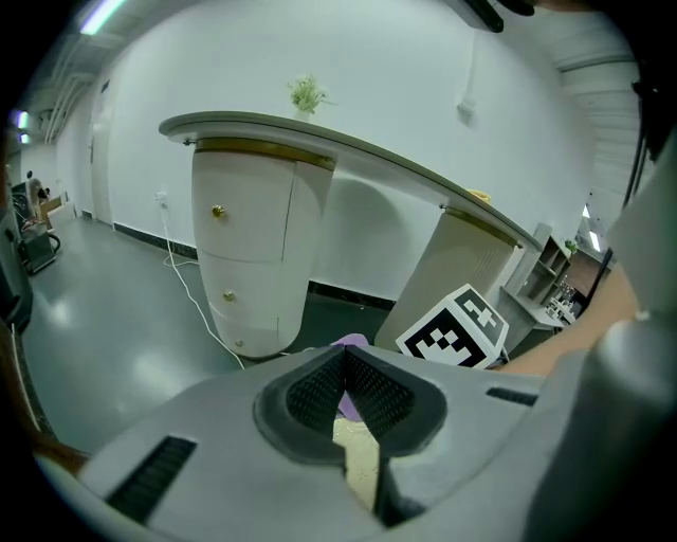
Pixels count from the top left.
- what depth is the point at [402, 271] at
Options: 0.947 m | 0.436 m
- 0.947 m
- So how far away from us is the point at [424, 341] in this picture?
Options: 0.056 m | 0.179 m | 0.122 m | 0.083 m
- 0.122 m
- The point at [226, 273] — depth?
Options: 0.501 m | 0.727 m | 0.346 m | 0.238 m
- 0.346 m
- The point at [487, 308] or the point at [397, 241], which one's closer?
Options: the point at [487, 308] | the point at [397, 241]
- the point at [487, 308]
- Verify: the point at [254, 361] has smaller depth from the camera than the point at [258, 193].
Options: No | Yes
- No
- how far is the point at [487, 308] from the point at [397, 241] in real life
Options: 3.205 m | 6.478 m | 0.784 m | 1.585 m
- 0.784 m
